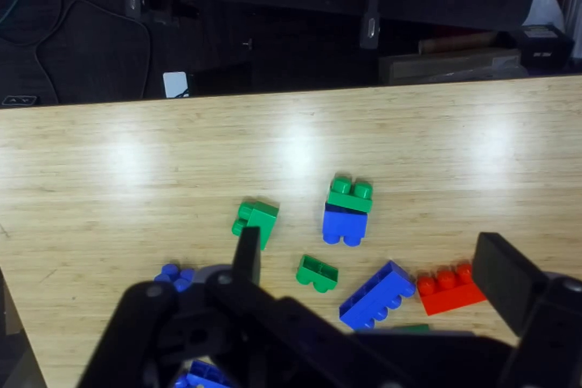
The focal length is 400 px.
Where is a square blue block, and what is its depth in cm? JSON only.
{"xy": [388, 286], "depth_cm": 62.5}
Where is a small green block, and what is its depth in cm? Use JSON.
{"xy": [257, 214], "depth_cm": 59.4}
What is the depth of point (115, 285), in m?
0.711
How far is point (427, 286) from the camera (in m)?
0.620
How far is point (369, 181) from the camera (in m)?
0.590
